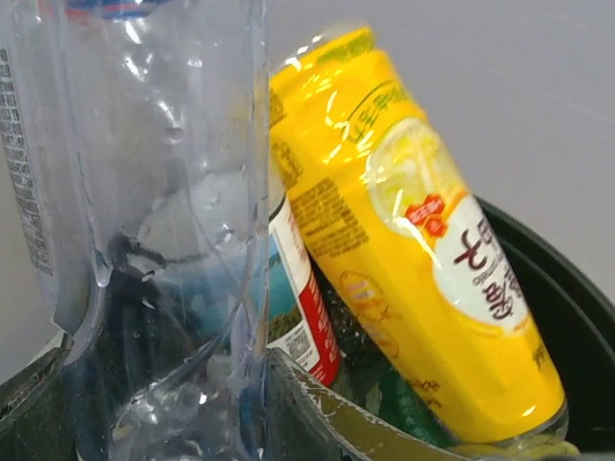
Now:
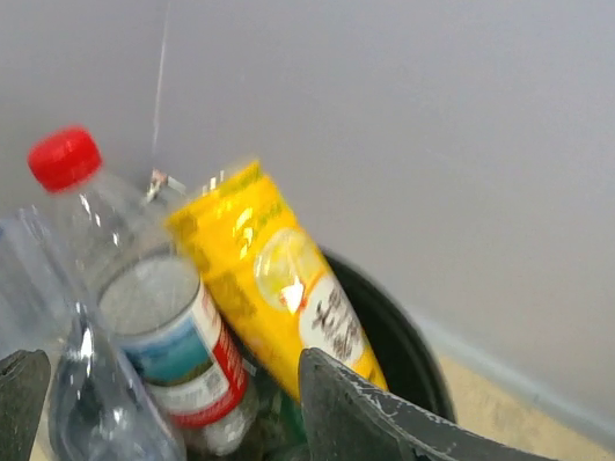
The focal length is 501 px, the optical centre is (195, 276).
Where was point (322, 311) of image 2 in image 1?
[469, 243]
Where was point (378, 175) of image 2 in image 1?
[488, 140]
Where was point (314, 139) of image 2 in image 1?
hidden
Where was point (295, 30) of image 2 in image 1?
out of view
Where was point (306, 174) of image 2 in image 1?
hidden
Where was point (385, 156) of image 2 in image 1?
[500, 114]
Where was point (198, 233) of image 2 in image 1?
[285, 122]
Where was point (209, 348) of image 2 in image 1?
[296, 294]
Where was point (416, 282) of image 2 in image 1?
hidden
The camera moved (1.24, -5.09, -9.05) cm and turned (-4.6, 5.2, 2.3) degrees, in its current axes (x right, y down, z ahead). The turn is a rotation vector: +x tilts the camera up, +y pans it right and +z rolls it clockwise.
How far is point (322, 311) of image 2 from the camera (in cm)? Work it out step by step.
Match in image 1: (469, 243)
Lens distortion: small
Corrected for the turn = (469, 243) rotated by (4.6, -5.2, -2.3) degrees = (412, 195)
Shift in y = 195 − 311 = -116 px
Pixels from centre = 195 − 276 = -81 px
Depth = (focal length × move down − pixels from centre × move ahead) / shift = (501 × (-5.09) − (-81) × (-9.05)) / (-116) = (-2550.09 − 733.05) / (-116) = -3283.14 / (-116) = 28.3 cm
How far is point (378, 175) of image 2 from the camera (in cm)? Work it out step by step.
Match in image 1: (488, 140)
Lens distortion: small
Corrected for the turn = (488, 140) rotated by (4.6, -5.2, -2.3) degrees = (430, 93)
Shift in y = 93 − 175 = -82 px
Pixels from centre = 93 − 276 = -183 px
Depth = (focal length × move down − pixels from centre × move ahead) / shift = (501 × (-5.09) − (-183) × (-9.05)) / (-82) = (-2550.09 − 1656.15) / (-82) = -4206.24 / (-82) = 51.3 cm
